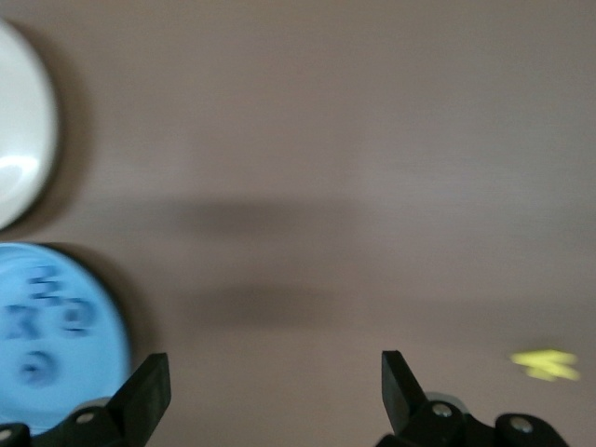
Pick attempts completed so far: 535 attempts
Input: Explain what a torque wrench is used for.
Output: A torque wrench is used to tighten a bolt or nut to a specific torque.
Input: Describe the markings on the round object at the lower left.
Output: It has several darker blue, letter-like shapes on its face, including round ones.
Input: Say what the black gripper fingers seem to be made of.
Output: They seem to be made of black plastic or coated metal, with metal screws.
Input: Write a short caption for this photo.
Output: A robot gripper's view of a smooth surface with a few colourful objects near the edges.
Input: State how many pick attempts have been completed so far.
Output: 535 pick attempts have been completed so far.
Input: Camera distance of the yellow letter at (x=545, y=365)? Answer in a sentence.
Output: It's 276 mm away.
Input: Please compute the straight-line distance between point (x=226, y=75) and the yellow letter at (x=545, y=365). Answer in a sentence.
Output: I'd say 341 mm.
